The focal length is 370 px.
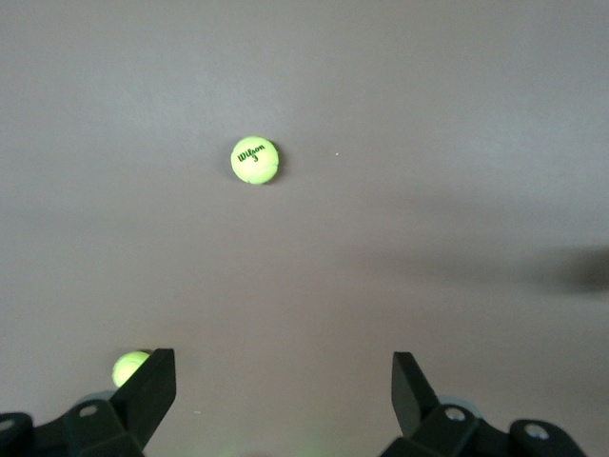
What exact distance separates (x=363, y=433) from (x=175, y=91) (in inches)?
26.29

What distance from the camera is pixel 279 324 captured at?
634 millimetres

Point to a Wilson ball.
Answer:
(256, 159)

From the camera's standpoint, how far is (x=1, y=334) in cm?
66.8

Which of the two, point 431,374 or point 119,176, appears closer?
point 119,176

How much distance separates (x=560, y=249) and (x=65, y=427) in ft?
2.211

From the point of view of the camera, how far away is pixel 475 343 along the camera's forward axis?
0.623 m

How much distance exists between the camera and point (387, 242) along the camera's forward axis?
593mm

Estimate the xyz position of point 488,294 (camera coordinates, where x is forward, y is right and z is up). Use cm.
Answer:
(60.4, 29.8, -10.2)

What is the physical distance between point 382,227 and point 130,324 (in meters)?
0.469

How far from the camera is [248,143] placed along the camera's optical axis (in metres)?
0.527

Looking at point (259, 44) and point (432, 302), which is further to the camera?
point (432, 302)

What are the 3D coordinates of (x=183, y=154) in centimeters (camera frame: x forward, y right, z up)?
(58.1, -19.6, 12.3)

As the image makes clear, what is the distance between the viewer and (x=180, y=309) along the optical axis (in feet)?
2.097

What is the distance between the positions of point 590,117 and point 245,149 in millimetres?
507

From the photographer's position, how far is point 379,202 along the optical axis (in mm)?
580

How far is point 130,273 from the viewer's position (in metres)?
0.630

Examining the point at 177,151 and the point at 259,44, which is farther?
the point at 177,151
